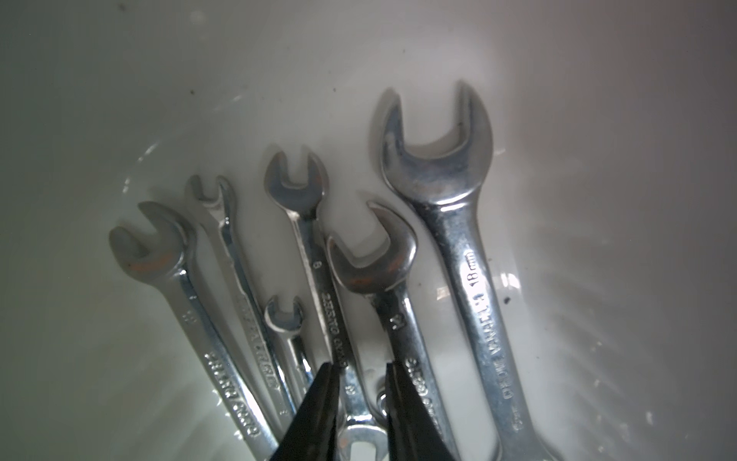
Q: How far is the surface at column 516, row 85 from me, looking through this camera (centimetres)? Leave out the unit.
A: 7.4
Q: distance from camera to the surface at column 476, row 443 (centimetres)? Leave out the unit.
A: 11.1
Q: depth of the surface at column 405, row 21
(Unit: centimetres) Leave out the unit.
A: 7.2
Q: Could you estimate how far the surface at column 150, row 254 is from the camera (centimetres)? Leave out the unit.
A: 9.5
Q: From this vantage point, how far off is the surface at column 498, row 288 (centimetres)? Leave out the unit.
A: 9.3
